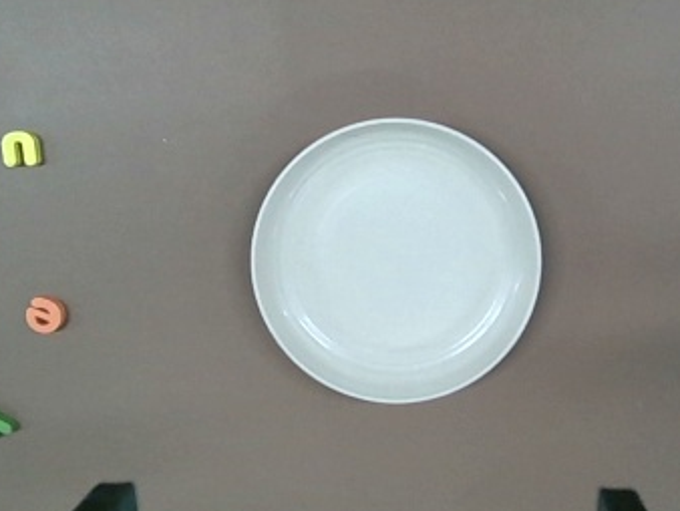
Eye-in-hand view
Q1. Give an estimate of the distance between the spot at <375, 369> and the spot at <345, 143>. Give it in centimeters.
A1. Approximately 16.2 centimeters.

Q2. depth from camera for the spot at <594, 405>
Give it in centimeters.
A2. Approximately 55.9 centimeters.

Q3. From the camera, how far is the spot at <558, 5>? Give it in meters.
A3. Approximately 0.511 meters.

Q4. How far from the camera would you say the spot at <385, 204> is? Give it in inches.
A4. Approximately 21.4 inches.

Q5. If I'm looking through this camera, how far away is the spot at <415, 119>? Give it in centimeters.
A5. Approximately 51.2 centimeters.

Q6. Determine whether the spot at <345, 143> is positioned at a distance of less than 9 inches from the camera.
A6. No.

